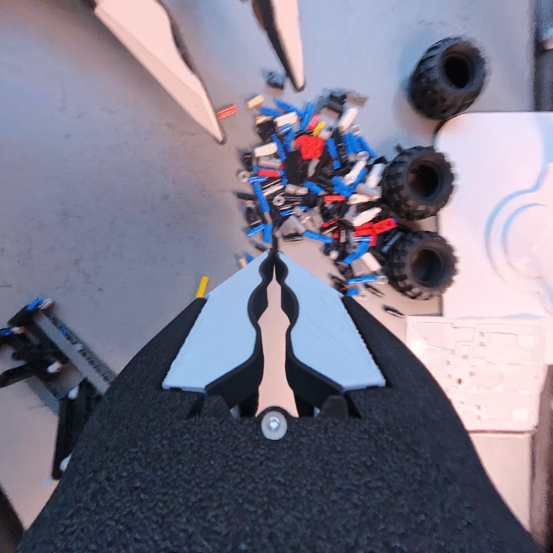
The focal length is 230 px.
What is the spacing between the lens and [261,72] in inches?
7.35

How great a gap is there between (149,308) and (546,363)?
357 millimetres

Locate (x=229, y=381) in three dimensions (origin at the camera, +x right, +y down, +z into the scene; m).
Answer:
(-0.013, 0.030, 0.065)

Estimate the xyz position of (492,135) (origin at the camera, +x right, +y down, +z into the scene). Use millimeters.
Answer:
(189, -123, 203)

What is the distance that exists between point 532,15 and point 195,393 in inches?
15.40

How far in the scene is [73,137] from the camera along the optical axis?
0.573ft

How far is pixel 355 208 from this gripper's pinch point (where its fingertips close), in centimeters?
8.9

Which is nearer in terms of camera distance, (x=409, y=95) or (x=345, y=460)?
(x=345, y=460)

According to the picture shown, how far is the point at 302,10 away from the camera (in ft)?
0.616

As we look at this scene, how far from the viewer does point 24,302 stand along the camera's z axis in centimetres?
17.6

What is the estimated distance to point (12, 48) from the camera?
0.168m

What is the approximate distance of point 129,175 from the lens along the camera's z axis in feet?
0.590

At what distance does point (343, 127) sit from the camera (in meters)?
0.189

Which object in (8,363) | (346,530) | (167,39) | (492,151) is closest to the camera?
(346,530)

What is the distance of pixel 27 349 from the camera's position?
151mm

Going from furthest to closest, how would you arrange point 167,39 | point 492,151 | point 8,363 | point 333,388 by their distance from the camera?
1. point 492,151
2. point 8,363
3. point 167,39
4. point 333,388

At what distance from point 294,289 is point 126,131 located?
0.611ft

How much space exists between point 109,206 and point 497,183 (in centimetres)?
32.7

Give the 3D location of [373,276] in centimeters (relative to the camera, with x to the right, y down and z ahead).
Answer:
(8.4, 0.0, 20.1)

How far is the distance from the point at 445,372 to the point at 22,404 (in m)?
0.346

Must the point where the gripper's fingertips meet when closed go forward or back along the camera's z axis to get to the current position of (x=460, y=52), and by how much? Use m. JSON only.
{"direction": "forward", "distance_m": 0.026}

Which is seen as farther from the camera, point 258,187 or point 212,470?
point 258,187

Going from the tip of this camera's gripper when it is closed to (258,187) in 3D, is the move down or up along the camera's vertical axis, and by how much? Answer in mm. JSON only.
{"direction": "up", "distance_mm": 56}

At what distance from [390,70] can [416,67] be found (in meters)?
0.021

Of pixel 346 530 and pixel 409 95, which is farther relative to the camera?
pixel 409 95

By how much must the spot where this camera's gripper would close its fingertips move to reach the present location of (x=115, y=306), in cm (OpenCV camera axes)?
(-12.7, 3.8, 3.0)

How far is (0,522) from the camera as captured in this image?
171mm
